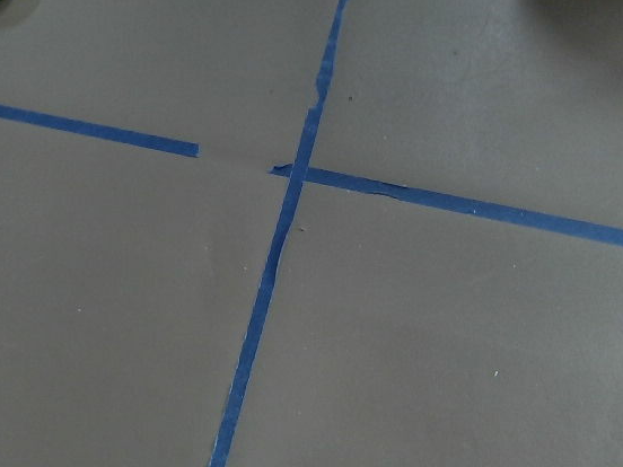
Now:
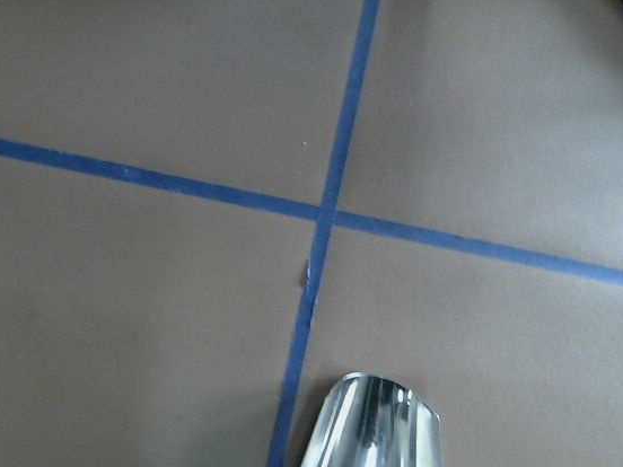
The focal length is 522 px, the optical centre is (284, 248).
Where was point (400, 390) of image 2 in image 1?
out of view
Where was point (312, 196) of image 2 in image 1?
out of view
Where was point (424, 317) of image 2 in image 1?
out of view
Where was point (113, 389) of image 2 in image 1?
out of view
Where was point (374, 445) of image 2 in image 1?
out of view
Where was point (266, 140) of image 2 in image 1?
out of view
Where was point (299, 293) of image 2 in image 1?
out of view
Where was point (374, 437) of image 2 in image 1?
out of view
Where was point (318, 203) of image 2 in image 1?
out of view
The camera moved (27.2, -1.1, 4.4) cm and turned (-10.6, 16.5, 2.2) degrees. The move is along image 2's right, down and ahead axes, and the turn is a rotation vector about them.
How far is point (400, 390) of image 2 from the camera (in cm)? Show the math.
Same point in image 1: out of view, so can't triangulate
Estimated depth ≈ 31.8 cm
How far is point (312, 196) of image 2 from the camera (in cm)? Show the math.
Same point in image 1: out of view, so can't triangulate
Estimated depth ≈ 32.0 cm
